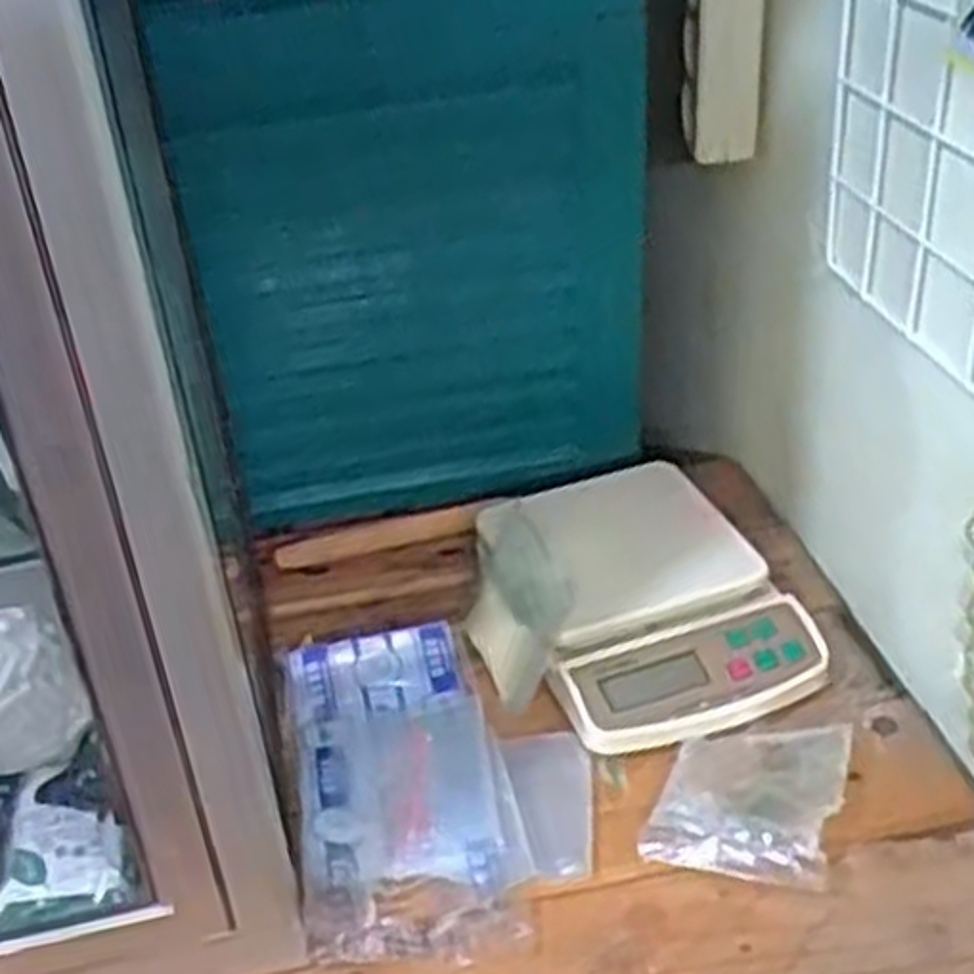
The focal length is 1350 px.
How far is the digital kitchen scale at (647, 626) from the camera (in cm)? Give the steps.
Edges: (496, 690), (805, 608)
Physical size ≈ 20.3 cm
Size in the image = √((805 - 496)² + (690 - 608)²) = 320 px
Distance from the camera = focal length · physical size / size in the image = 1350 · 20.3 / 320 = 85.6 cm
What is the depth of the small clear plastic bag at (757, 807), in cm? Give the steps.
Edges: (652, 808), (841, 808)
Physical size ≈ 10.3 cm
Size in the image = 841 - 652 = 189 px
Distance from the camera = focal length · physical size / size in the image = 1350 · 10.3 / 189 = 73.6 cm
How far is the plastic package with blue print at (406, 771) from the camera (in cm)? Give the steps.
Edges: (412, 625), (410, 954)
Physical size ≈ 18.8 cm
Size in the image = √((412 - 410)² + (954 - 625)²) = 329 px
Distance from the camera = focal length · physical size / size in the image = 1350 · 18.8 / 329 = 77.1 cm
